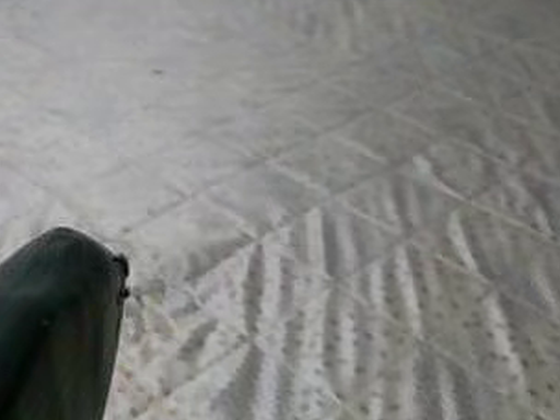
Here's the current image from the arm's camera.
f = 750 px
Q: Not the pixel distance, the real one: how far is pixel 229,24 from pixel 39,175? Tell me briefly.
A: The segment joining pixel 229,24 and pixel 39,175 has a length of 0.410 m.
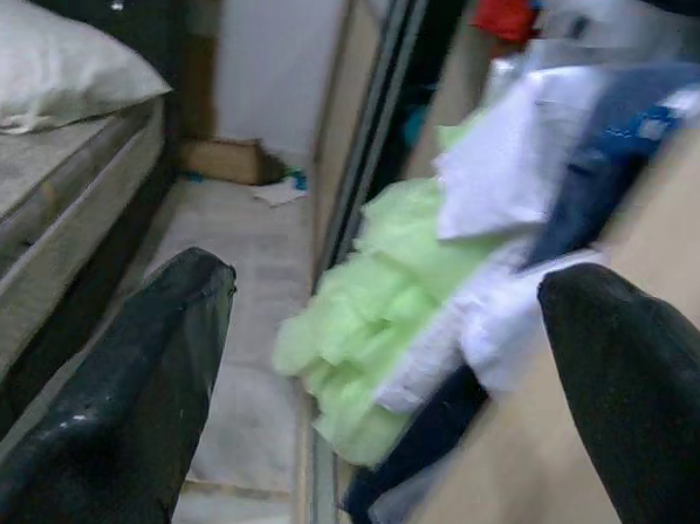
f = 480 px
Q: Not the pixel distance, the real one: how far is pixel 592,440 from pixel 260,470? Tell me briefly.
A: The segment joining pixel 592,440 and pixel 260,470 has a length of 0.911 m.
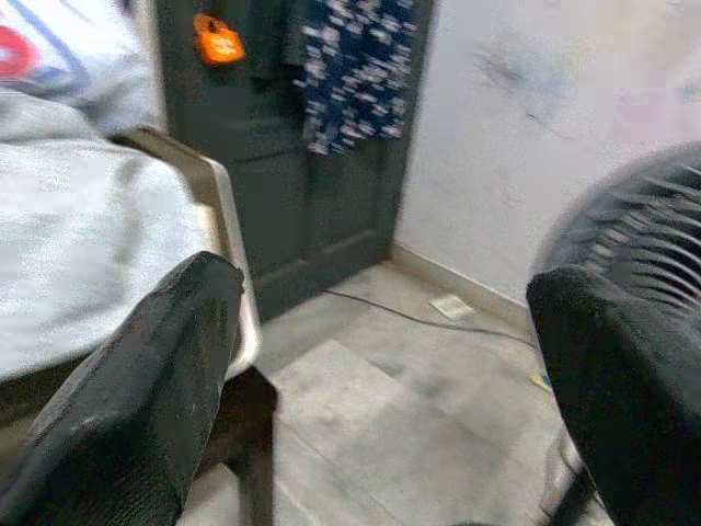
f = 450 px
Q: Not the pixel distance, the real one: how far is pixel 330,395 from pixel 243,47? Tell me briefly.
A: The segment joining pixel 330,395 and pixel 243,47 has a length of 0.778 m.
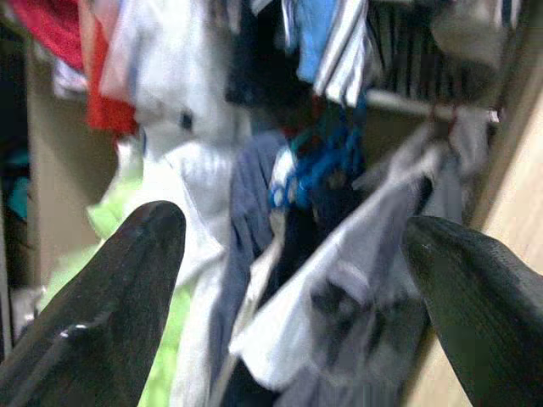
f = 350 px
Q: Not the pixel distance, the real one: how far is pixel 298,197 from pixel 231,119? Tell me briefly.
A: The segment joining pixel 298,197 and pixel 231,119 has a length of 0.160 m.
